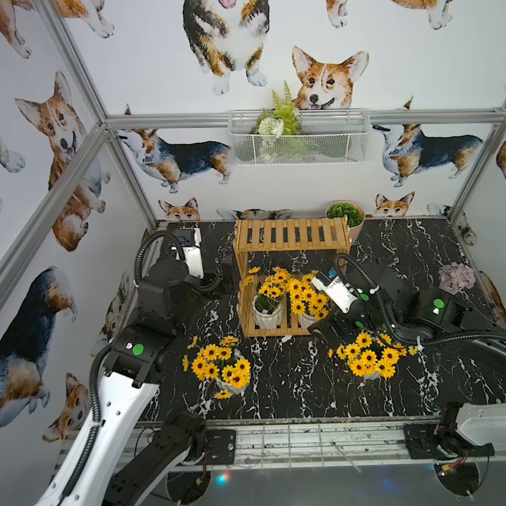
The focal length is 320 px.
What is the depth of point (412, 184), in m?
1.162
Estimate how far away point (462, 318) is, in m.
0.462
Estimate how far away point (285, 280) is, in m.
0.849
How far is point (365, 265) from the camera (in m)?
1.116
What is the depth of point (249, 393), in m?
0.834
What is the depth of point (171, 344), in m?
0.458
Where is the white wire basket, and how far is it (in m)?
(343, 139), 0.870 m
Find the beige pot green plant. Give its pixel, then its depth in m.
(354, 214), 1.110 m
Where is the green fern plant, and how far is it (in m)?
(281, 120), 0.833 m
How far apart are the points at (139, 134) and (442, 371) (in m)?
1.136
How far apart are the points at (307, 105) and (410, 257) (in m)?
0.622
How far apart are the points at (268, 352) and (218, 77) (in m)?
0.782
